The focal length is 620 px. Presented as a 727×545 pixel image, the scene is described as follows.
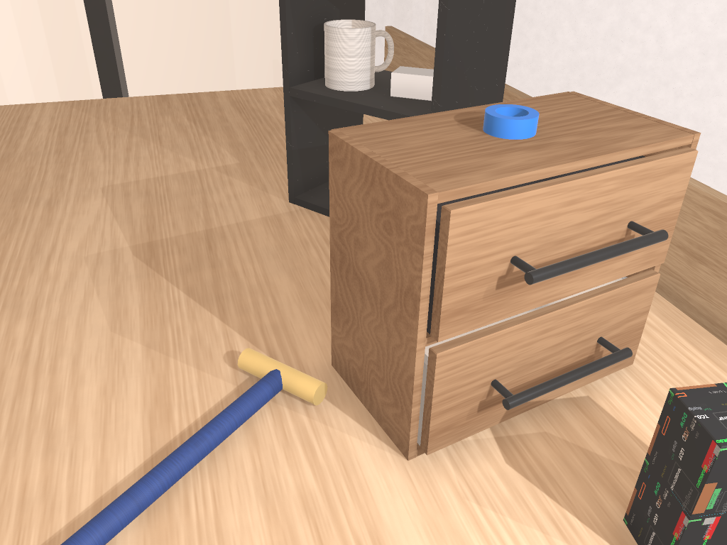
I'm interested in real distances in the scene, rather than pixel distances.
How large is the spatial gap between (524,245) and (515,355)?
0.128 meters

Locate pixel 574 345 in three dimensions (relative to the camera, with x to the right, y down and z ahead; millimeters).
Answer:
(223, 78, 660)

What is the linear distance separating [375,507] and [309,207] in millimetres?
646

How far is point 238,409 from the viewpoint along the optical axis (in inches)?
25.57

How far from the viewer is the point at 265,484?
59.8cm

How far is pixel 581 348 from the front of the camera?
669 millimetres

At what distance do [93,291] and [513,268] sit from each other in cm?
61.2

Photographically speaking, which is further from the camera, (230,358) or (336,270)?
(230,358)

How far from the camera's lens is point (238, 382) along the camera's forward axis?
721 millimetres

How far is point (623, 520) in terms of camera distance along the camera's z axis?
56.8cm

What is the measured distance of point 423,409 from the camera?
0.604m

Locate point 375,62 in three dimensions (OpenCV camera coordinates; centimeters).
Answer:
(8.6, -145.4, 432.3)

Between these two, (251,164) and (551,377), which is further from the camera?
(251,164)

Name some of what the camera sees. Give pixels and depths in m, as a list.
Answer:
- mug [353, 54]: 0.987 m

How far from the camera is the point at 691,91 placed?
3.108 meters

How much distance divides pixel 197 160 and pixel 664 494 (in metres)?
1.091

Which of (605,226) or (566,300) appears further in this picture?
(566,300)

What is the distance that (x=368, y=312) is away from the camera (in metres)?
0.623
